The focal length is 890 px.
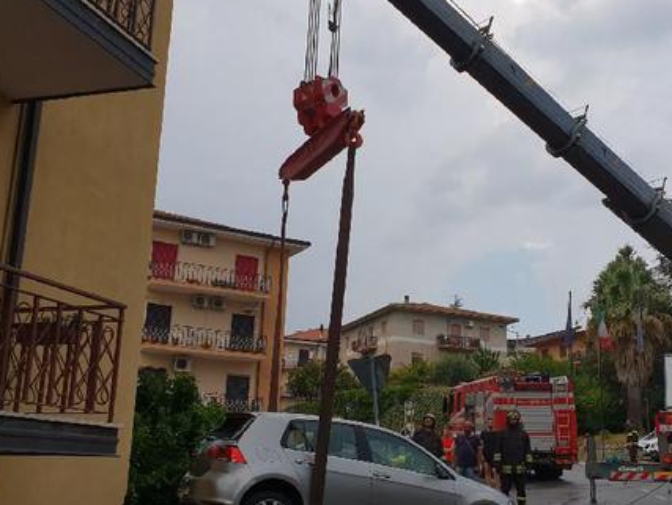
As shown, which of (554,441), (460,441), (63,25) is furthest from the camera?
(554,441)

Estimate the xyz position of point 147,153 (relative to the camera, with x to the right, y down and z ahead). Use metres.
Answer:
(-1.92, -1.01, 9.44)

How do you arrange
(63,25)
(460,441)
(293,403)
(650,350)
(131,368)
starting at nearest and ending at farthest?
1. (63,25)
2. (131,368)
3. (460,441)
4. (650,350)
5. (293,403)

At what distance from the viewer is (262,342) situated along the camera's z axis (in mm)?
48065

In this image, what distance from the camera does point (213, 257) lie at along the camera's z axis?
4829 cm

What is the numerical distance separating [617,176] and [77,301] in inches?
399

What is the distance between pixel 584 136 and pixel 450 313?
184 feet

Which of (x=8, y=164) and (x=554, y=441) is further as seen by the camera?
(x=554, y=441)

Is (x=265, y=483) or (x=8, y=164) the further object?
(x=265, y=483)

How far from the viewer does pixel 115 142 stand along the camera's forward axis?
8.96 metres

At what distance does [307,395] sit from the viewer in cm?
5449

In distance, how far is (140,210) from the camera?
364 inches

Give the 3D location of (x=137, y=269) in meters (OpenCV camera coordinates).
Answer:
(-1.97, 0.18, 9.15)

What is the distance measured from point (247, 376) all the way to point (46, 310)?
4149 centimetres

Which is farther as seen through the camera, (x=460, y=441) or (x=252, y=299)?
(x=252, y=299)

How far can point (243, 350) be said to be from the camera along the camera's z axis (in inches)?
1870

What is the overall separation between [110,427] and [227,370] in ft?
136

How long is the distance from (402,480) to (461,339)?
201 feet

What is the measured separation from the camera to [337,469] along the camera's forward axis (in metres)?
9.32

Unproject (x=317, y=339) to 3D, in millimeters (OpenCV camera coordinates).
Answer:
(-1551, 7294, 75279)

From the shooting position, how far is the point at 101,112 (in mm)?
8754

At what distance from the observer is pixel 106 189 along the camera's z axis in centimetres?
879

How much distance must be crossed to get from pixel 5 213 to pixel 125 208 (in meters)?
1.64
